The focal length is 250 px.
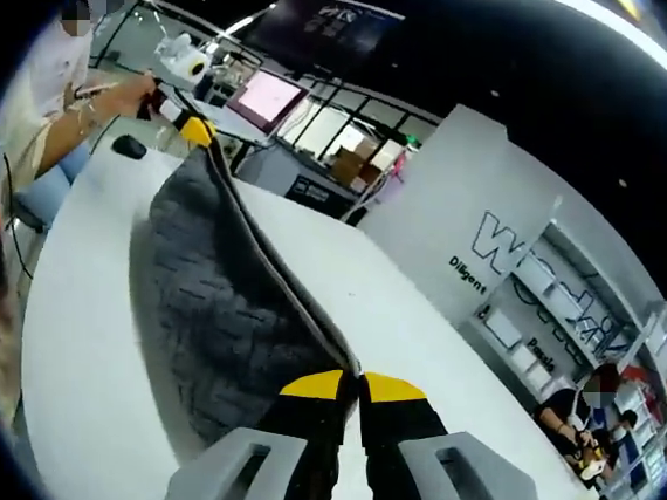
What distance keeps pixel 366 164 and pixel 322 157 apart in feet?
4.507

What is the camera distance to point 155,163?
0.451m

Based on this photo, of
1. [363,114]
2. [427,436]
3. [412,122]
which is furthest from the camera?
[363,114]

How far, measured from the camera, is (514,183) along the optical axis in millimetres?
2123

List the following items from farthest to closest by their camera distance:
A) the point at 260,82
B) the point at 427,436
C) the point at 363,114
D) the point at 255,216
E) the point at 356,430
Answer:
the point at 363,114 → the point at 260,82 → the point at 255,216 → the point at 356,430 → the point at 427,436

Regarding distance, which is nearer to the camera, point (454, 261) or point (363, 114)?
point (454, 261)

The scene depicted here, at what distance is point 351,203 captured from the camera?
2949 mm

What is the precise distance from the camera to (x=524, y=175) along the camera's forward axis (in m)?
2.051

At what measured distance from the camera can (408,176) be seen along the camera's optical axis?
2.721m

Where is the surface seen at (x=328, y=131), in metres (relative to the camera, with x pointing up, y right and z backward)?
(2.282, -0.124, -4.402)

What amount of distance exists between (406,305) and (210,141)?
727 millimetres

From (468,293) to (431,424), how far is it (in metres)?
2.685

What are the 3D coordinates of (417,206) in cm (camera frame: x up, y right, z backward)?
(49.9, 94.5, -267.7)

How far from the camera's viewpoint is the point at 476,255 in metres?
2.328

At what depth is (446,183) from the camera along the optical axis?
252.5cm

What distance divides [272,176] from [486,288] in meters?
2.509

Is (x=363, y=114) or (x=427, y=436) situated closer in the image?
(x=427, y=436)

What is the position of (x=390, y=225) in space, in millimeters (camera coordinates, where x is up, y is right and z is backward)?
(286, 654, -2806)

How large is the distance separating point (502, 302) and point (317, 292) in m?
2.412

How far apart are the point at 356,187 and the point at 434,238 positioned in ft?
4.094

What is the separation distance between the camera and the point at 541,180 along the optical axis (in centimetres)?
193.8

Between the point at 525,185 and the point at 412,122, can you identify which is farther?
the point at 412,122

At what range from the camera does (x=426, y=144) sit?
8.625 ft
